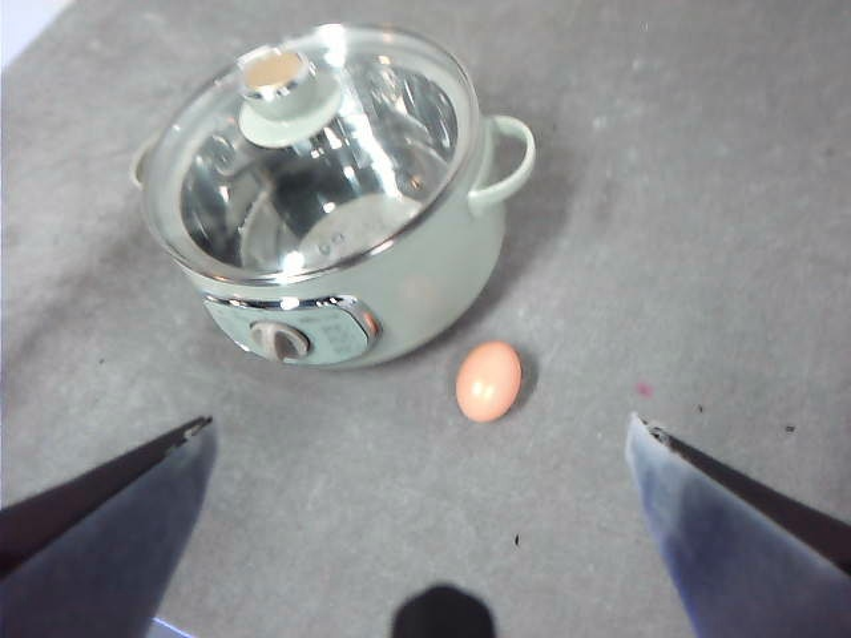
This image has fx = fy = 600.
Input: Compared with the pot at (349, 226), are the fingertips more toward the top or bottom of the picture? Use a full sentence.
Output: The fingertips are closer to the bottom edge than the pot at (349, 226).
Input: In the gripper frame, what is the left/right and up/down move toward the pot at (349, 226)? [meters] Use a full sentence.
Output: It's 0.073 m to the left and 0.040 m down in the gripper's frame.
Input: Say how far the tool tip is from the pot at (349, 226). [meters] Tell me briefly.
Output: Roughly 0.398 m.
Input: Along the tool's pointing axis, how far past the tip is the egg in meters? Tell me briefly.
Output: 0.240 m in the pointing direction.
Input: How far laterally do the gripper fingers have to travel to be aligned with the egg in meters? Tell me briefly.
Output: From here, 0.036 m to the right.
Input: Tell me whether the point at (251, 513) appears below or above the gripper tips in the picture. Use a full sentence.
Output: The point at (251, 513) appears below the gripper tips in the picture.
